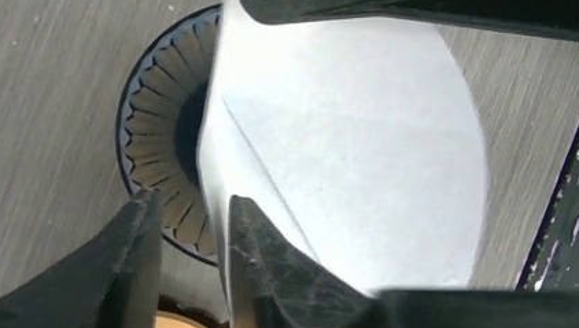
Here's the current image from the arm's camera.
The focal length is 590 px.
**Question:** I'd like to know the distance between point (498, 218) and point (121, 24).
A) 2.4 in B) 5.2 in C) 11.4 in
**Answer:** C)

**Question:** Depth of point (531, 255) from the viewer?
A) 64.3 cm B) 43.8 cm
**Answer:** B)

